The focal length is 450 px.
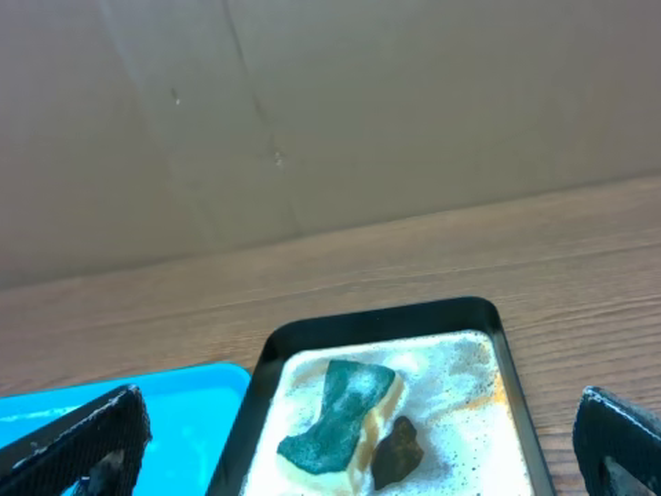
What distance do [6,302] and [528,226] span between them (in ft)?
2.57

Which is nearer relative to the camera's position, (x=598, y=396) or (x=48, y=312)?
(x=598, y=396)

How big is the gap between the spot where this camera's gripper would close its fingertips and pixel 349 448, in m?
0.19

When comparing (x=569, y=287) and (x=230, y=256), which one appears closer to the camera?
(x=569, y=287)

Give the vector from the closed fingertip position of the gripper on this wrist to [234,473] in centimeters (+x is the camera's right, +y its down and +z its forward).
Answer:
(-6.6, 10.9, 19.3)

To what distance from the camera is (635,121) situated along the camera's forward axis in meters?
0.52

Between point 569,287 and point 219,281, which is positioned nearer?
point 569,287

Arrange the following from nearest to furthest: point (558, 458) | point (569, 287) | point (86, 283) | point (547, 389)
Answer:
point (558, 458) → point (547, 389) → point (569, 287) → point (86, 283)

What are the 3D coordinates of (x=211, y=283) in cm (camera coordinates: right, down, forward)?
(-15.5, 4.6, 59.6)

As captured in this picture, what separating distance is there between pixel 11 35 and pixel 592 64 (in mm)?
704

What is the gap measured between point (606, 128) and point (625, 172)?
68 mm

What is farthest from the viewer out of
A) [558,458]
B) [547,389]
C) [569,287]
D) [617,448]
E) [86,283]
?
[86,283]

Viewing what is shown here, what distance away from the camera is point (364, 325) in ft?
1.22

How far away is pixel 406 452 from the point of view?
27.1 cm

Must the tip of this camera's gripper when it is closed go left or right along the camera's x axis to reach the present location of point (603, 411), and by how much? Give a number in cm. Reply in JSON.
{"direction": "right", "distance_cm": 4.6}

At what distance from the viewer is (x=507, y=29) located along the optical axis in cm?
48.9

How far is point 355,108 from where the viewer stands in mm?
557

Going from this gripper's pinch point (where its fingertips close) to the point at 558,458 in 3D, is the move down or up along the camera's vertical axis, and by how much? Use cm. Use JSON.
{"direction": "down", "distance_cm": 9.0}

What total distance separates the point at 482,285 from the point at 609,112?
287 mm

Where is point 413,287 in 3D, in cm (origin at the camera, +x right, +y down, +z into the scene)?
(8.7, 4.1, 46.0)

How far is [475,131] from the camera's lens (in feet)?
1.80

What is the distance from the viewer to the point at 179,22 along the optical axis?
1.763 ft

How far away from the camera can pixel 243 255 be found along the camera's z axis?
654mm

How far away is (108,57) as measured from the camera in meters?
0.57

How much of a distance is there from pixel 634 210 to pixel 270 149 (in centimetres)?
44.6

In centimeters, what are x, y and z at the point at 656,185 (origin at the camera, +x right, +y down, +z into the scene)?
(39.6, -7.6, 51.5)
